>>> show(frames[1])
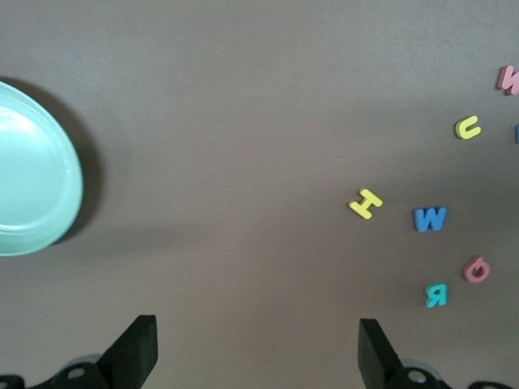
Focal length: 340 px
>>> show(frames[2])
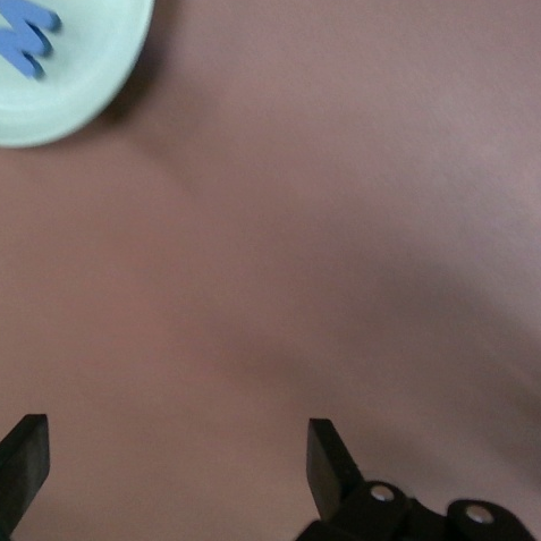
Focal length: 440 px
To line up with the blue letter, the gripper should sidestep left.
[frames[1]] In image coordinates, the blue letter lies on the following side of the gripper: right.
